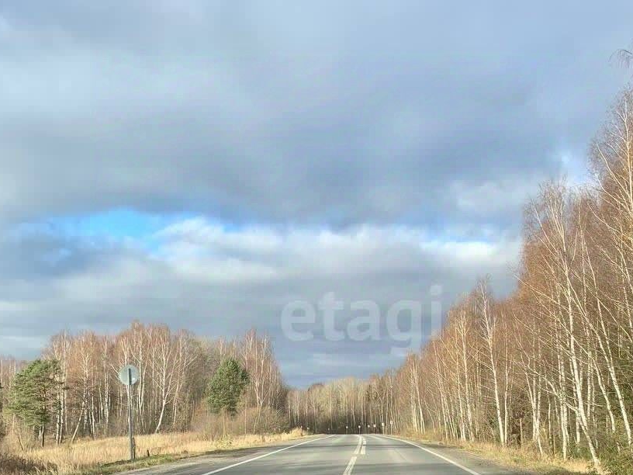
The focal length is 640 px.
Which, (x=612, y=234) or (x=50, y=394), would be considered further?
(x=50, y=394)

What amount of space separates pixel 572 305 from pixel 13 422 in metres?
66.2

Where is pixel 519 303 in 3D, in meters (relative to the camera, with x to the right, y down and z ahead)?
(9.67, 3.12, 29.61)

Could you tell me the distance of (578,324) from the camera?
72.0ft

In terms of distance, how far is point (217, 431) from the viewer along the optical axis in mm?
55974

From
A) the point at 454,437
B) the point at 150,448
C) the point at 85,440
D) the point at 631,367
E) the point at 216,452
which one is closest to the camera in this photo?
the point at 631,367

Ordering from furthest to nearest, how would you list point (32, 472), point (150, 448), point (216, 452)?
point (150, 448), point (216, 452), point (32, 472)

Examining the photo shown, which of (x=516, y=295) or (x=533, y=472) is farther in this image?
(x=516, y=295)

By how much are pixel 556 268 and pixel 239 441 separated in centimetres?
3019

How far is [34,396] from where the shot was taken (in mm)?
66605

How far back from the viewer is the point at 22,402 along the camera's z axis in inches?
2621

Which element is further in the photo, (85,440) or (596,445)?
(85,440)

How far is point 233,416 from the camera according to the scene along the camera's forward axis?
73465mm

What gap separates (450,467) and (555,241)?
28.3ft

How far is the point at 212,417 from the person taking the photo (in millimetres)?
66348

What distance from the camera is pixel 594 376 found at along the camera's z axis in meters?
24.3

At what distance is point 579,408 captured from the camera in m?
20.8

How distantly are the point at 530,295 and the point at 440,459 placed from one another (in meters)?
7.67

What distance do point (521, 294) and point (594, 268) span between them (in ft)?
23.1

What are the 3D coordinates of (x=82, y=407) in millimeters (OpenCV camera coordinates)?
(-29147, 21253, 82080)

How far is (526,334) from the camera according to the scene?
101 ft

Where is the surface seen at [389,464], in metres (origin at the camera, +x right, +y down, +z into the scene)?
(2.30, 7.14, 19.88)

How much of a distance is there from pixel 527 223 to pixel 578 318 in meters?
4.14
